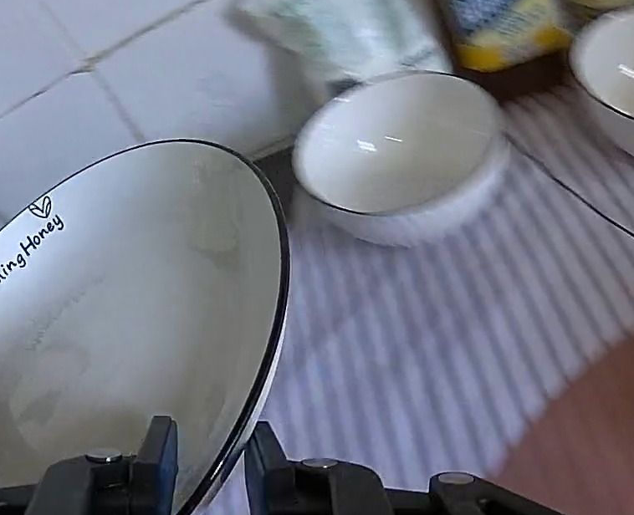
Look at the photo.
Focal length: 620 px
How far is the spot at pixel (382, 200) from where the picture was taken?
0.378 meters
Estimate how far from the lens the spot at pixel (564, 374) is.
0.272 meters
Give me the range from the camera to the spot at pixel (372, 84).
0.383 meters
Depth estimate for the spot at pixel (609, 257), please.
0.304 meters
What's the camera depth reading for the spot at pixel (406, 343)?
0.322 meters
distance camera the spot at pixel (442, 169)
0.373 meters
